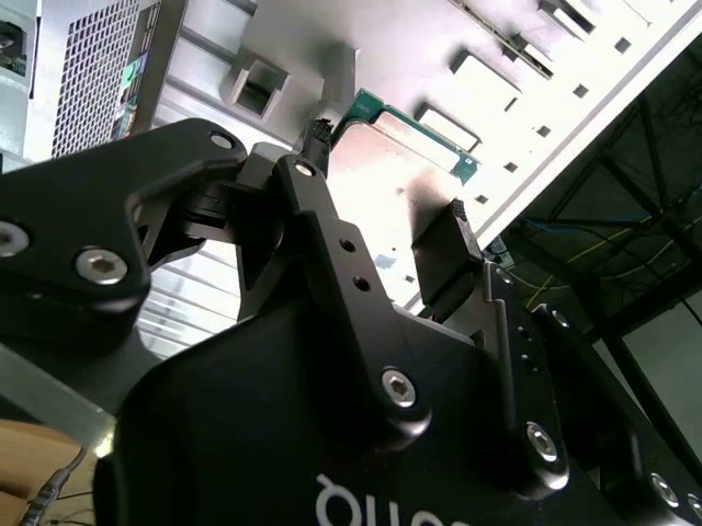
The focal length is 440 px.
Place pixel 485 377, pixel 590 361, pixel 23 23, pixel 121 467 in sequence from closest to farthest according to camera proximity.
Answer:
pixel 121 467 → pixel 485 377 → pixel 590 361 → pixel 23 23

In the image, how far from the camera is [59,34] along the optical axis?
0.183 m

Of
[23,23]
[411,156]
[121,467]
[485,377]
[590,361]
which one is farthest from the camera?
[23,23]

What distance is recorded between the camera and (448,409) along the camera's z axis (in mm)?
80

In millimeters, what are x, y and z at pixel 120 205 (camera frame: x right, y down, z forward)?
(-39, -10, 74)

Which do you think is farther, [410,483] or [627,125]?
[627,125]

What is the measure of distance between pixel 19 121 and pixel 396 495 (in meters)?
0.220

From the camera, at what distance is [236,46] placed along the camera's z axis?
0.326 metres

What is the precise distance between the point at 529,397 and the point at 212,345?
0.059 m

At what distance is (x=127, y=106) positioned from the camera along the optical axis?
32.1 centimetres

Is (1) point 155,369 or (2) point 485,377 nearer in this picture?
(1) point 155,369

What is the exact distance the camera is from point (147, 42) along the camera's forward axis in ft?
0.987

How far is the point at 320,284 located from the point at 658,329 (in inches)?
57.06

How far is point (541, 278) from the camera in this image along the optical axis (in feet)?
5.111

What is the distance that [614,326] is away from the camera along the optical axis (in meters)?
1.282

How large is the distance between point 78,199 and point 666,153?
1.552 metres

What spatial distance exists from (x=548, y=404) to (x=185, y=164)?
0.089 meters

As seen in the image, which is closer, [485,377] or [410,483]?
[410,483]

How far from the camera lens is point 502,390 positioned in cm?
8.3

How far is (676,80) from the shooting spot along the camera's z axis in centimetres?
111.5

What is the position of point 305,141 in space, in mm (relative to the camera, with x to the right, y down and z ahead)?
(-13, -37, 136)

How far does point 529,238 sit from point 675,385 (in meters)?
0.569

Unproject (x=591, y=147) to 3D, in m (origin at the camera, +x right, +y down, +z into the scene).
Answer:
(0.681, -0.320, 1.208)
